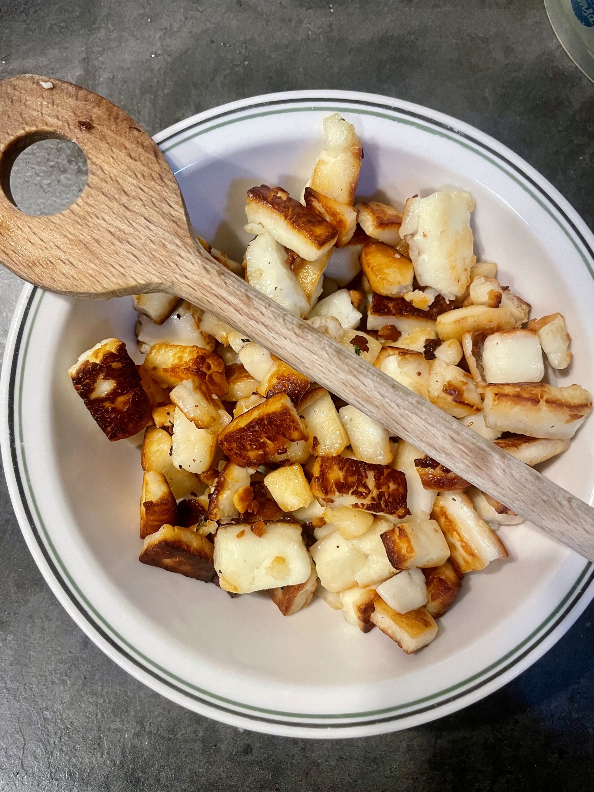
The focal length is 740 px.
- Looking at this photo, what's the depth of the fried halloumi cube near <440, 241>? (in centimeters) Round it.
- 24 centimeters.
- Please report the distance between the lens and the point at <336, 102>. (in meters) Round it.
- 0.24 meters.
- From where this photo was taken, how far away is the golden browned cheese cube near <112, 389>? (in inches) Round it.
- 9 inches.
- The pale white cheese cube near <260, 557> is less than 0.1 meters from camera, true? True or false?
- False.
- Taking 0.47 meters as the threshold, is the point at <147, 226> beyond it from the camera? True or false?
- False.
